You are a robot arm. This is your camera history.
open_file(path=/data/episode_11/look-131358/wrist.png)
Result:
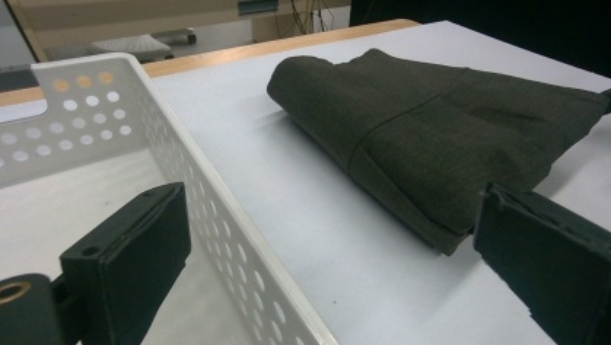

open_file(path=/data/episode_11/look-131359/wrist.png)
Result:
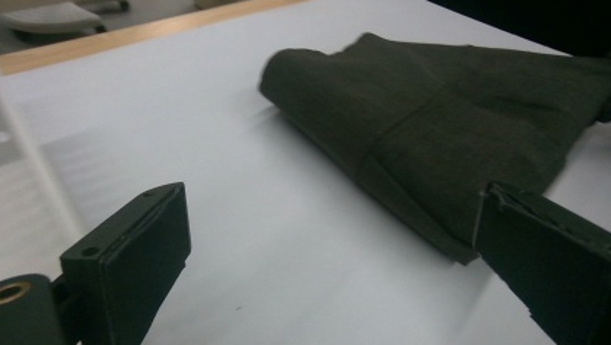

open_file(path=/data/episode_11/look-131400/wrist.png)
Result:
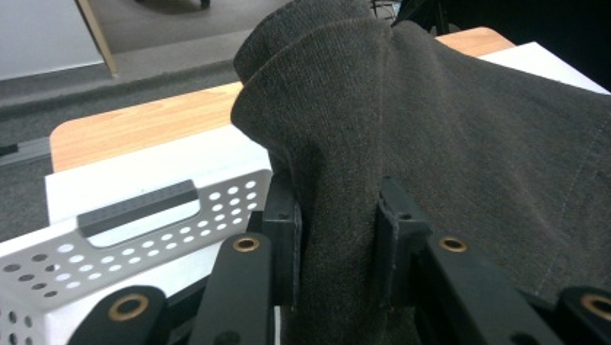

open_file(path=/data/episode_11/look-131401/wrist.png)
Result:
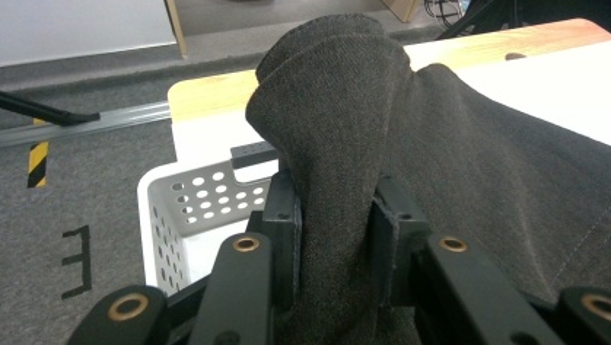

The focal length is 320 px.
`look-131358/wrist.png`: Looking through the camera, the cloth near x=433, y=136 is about 9.4 inches away.
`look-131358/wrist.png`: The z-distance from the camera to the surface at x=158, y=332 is 6.8 inches.
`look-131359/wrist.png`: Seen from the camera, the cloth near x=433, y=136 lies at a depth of 9.7 inches.
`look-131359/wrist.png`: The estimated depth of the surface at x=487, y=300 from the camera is 8.0 inches.
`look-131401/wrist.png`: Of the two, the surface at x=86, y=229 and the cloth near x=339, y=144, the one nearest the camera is the cloth near x=339, y=144.
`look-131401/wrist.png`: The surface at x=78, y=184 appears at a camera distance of 40.8 inches.
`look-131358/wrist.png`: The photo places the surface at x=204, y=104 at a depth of 14.0 inches.
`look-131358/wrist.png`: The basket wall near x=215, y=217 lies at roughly 6.3 inches from the camera.
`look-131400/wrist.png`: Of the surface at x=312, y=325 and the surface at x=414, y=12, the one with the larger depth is the surface at x=414, y=12.
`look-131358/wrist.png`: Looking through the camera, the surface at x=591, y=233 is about 2.5 inches away.
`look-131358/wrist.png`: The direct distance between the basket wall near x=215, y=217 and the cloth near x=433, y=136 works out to 6.7 inches.
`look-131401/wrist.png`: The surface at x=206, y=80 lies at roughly 17.1 inches from the camera.
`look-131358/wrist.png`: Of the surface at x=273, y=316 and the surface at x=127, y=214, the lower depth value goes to the surface at x=127, y=214.
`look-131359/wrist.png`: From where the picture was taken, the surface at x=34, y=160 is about 9.9 inches away.
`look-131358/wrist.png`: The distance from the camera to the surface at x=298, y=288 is 4.3 inches.
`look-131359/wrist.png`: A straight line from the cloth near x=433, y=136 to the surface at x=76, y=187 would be 10.9 inches long.
